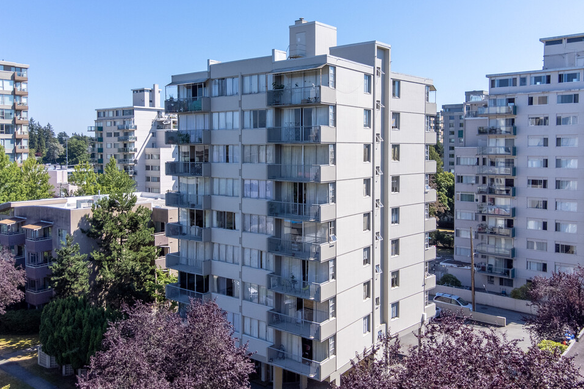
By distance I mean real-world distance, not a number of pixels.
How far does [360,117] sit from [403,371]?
1942 centimetres

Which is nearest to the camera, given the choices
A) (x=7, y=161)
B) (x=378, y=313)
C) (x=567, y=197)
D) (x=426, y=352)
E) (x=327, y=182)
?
(x=426, y=352)

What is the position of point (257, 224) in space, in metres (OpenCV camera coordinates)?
(-2.41, 2.13, 35.81)

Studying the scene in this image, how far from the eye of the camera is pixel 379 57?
37.4 meters

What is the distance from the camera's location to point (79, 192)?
79.1m

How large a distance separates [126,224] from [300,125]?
21.3m

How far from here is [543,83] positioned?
55.2 meters

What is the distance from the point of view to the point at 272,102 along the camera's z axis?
113 ft

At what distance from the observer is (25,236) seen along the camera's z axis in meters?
51.2

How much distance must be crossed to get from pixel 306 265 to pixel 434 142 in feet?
54.4

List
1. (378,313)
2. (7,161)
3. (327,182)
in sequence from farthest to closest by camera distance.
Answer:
(7,161) > (378,313) > (327,182)

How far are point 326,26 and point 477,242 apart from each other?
120 ft

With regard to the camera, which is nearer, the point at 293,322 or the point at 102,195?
the point at 293,322

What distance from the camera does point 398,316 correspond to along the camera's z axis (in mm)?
40213

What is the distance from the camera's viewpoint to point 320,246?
105 ft

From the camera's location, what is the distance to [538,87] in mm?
55477

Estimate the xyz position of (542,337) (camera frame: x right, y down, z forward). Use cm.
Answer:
(1722, 982, 3446)

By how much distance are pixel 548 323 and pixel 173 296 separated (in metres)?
28.3

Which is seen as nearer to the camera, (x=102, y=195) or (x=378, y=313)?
(x=378, y=313)

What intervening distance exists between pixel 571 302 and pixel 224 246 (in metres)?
26.2

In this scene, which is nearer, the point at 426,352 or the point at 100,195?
the point at 426,352

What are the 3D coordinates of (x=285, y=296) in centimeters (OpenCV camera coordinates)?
(-42, 702, 3473)

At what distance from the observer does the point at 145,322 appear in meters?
29.2
